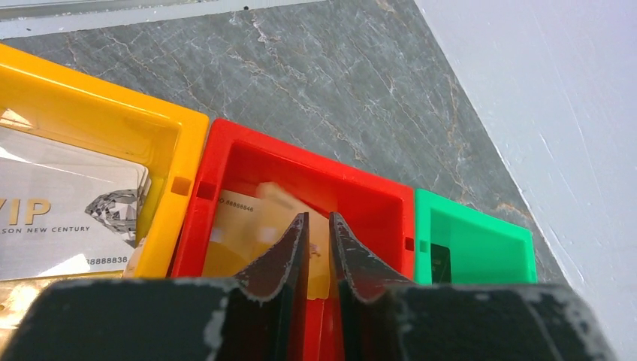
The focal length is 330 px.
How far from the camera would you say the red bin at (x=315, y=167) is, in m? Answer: 0.164
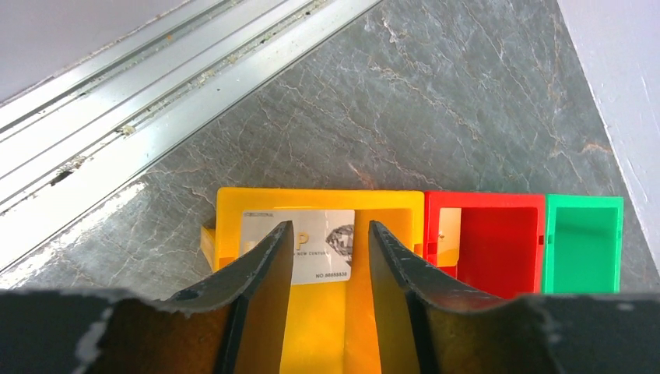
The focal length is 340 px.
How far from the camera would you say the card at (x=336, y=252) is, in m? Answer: 0.245
